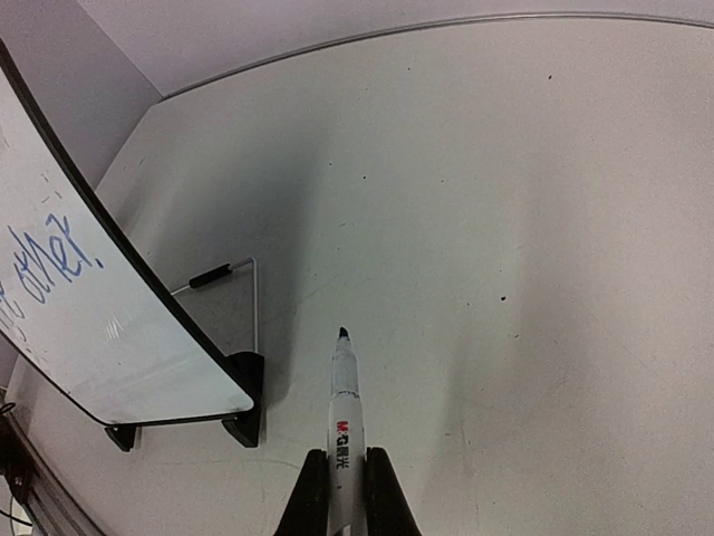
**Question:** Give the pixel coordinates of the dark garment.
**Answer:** Not in view

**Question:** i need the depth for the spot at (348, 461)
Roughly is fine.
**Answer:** 3 inches

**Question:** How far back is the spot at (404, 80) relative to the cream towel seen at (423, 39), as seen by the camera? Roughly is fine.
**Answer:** Not visible

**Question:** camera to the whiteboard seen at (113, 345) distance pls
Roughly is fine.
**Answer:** 9 inches

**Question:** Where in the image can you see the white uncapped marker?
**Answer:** (345, 409)

